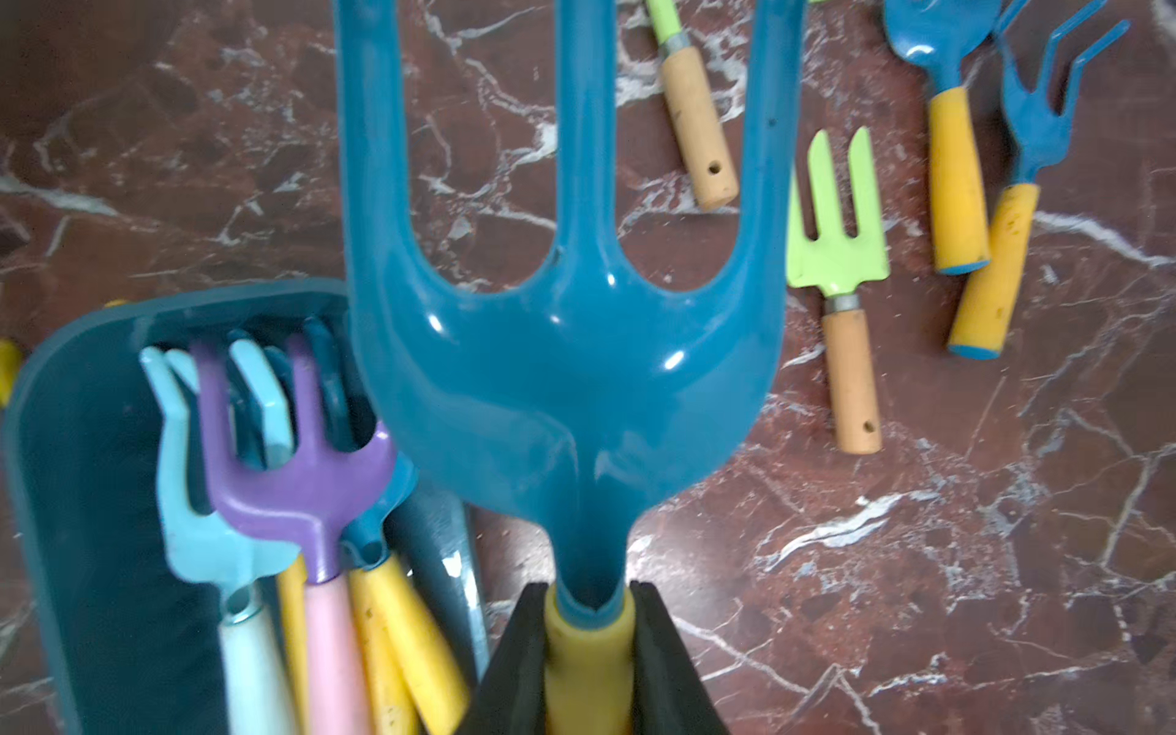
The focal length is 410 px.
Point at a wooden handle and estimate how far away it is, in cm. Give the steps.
Position in the image: (683, 72)
Endpoints: (676, 135), (719, 122)
Size in the image = √((719 − 676)² + (135 − 122)²) = 45 px
Actual size ≈ 2.4 cm
Distance from the camera = focal length × actual size / size in the image = 410 × 2.4 / 45 = 21.9 cm
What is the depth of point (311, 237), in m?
0.228
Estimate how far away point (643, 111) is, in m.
0.248
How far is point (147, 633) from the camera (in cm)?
19.0
